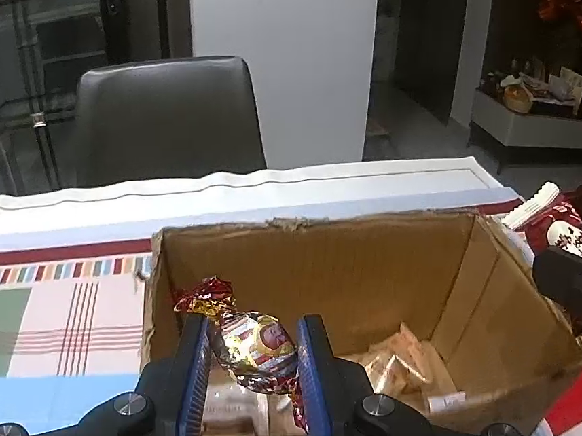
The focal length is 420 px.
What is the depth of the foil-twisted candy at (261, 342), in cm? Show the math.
Real size ≈ 2.1 cm
Edge pixels: (230, 372), (281, 324)
Apparent size = sqrt((281 - 230)^2 + (372 - 324)^2) = 70 px
Distance = focal length * real size / apparent size = 420 * 2.1 / 70 = 12.6 cm
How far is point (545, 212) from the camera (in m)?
0.131
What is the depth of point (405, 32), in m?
3.041
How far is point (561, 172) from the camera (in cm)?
209.4
